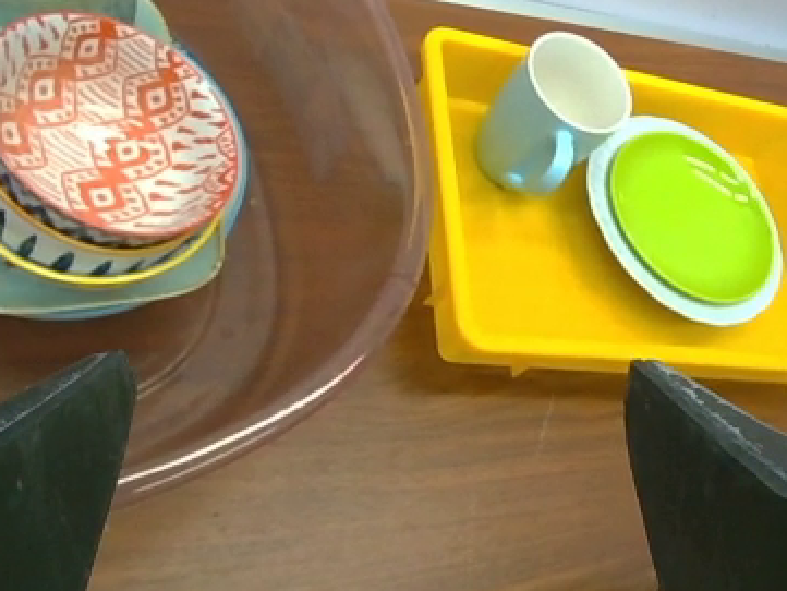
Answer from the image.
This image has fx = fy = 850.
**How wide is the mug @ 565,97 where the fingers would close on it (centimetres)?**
Approximately 7.4 cm.

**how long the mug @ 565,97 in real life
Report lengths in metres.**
around 0.120 m

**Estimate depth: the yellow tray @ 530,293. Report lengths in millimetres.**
Close to 610 mm.

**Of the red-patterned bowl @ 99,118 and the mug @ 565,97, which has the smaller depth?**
The closer one is the red-patterned bowl.

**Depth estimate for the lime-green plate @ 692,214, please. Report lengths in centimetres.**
It's about 67.0 cm away.

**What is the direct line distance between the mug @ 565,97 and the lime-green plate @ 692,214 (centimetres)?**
The distance is about 16.1 cm.

